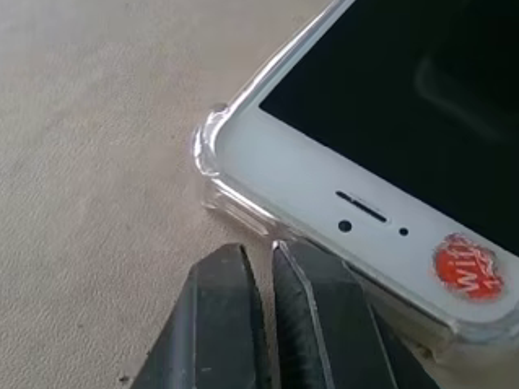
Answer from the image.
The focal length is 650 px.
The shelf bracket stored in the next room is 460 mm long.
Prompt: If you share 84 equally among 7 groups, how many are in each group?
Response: Each group gets 12.

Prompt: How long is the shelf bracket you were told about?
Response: 460 mm long

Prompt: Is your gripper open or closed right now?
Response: My gripper looks closed, or very nearly so.

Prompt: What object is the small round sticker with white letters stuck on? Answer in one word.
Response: Phone

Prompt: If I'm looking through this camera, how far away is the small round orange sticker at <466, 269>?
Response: 94 millimetres

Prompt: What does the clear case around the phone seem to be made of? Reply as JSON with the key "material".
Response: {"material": "clear plastic"}

